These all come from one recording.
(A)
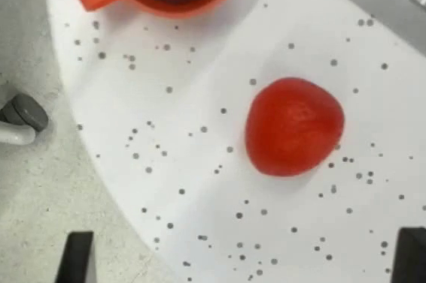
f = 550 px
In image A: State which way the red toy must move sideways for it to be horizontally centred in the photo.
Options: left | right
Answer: left
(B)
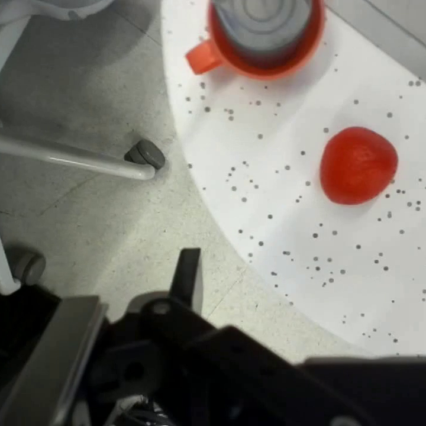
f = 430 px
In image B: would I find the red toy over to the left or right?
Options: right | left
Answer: right
